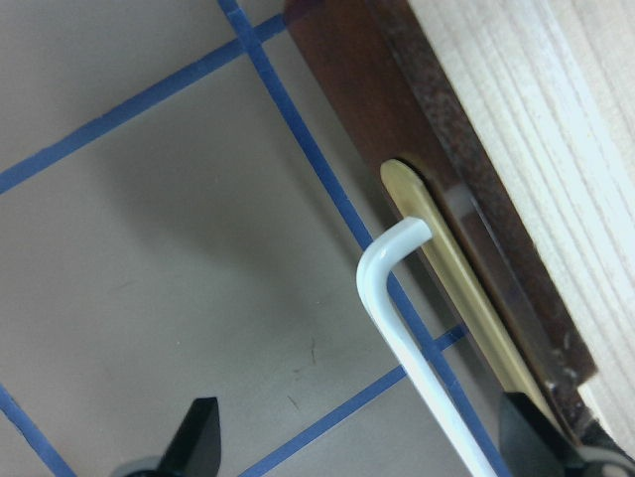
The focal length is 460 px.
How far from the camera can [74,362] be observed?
0.283m

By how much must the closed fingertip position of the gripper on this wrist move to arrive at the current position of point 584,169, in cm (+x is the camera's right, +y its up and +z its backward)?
(8.7, 8.4, -1.2)

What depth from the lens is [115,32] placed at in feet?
0.878

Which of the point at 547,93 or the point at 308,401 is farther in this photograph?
the point at 308,401

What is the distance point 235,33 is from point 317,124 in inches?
2.90

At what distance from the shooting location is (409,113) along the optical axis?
0.123 metres

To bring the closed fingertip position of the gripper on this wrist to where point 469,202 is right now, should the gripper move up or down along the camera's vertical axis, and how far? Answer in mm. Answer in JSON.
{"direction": "up", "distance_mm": 67}

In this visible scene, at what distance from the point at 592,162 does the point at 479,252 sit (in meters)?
0.077

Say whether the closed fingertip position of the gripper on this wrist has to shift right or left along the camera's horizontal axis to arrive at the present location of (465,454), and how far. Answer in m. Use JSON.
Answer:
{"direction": "right", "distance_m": 0.040}

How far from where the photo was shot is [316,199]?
0.301 m

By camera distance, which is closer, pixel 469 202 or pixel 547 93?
pixel 469 202

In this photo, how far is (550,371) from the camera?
13.8cm

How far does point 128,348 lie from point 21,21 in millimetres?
199

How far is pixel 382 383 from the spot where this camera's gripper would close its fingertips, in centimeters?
17.3

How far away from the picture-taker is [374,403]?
32.5 centimetres

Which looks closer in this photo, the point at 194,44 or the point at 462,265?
the point at 462,265

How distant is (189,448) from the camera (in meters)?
0.116

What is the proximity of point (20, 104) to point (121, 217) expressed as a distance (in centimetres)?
8.3

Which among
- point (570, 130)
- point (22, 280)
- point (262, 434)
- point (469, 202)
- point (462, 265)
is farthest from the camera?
point (262, 434)

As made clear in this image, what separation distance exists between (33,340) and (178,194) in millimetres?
124

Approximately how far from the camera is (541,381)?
14.9 centimetres

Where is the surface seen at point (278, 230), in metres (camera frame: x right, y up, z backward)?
(-0.027, 0.007, -0.298)

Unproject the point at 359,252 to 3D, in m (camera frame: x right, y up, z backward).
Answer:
(0.027, -0.008, -0.311)

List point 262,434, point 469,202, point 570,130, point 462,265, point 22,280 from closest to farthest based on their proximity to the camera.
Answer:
point 469,202, point 462,265, point 570,130, point 22,280, point 262,434

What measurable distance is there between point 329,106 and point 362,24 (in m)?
0.177

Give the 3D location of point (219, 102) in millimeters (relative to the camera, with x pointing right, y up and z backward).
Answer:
(-62, 84, -283)

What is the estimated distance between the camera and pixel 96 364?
286 millimetres
